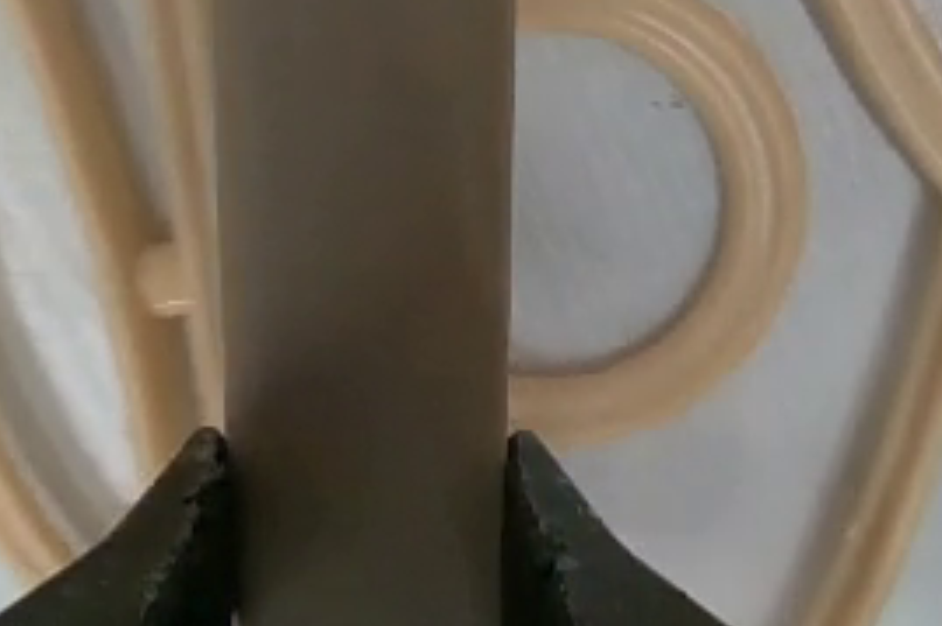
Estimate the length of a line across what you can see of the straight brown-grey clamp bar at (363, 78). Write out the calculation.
Real span ≈ 2.6 cm
Edge pixels: (218, 78), (509, 78)
Apparent span = 509 − 218 = 291 px
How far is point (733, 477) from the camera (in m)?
0.188
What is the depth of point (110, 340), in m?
0.196
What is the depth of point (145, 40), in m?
0.180
